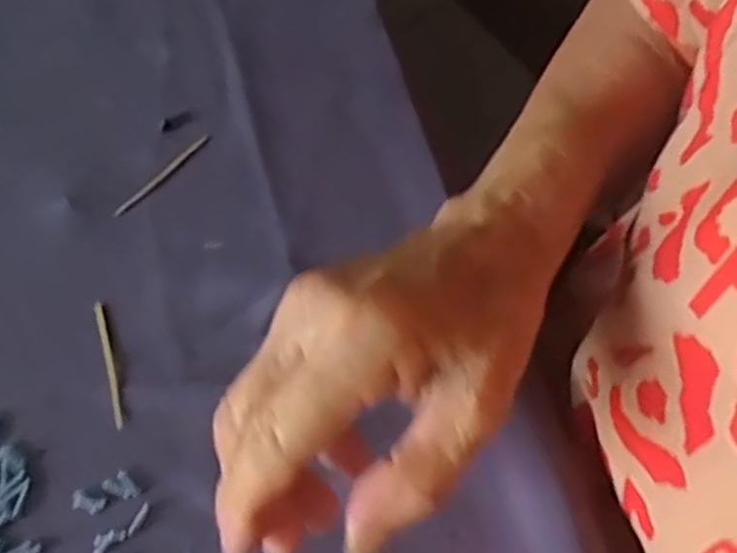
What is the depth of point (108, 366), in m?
0.323
